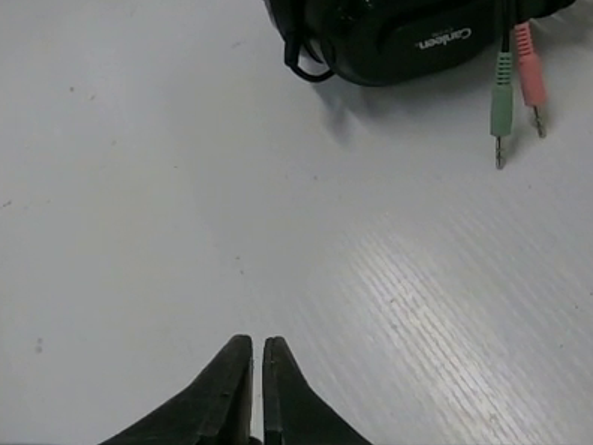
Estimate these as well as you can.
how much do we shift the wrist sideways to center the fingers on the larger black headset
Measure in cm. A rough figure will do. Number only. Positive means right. 5
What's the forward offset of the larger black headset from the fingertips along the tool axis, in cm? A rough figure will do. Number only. 16
